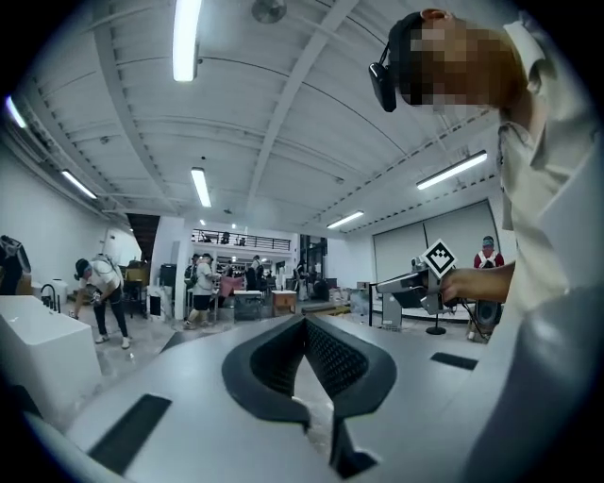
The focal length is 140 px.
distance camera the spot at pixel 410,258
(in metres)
3.36 meters
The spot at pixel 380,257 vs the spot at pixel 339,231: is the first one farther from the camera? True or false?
false
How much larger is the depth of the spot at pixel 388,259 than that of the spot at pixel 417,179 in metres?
1.84 meters
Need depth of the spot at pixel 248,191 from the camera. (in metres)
2.71 meters
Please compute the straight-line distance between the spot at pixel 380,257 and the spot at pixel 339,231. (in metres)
1.73 meters
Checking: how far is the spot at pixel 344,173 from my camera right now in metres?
2.19 meters
